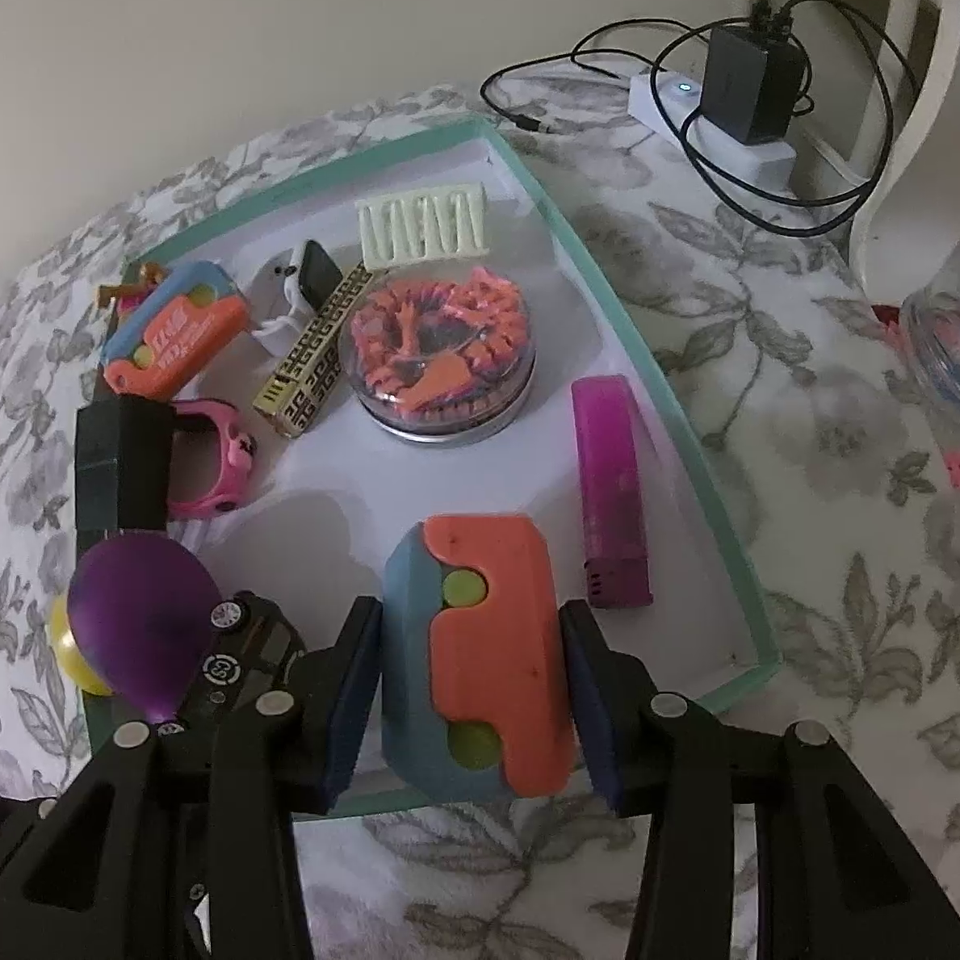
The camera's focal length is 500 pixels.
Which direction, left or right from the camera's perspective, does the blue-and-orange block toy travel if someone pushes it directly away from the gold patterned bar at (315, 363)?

Right.

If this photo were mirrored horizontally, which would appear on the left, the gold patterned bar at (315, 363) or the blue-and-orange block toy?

The blue-and-orange block toy.

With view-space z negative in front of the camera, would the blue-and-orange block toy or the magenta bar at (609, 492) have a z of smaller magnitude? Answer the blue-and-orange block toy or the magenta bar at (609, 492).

The blue-and-orange block toy.

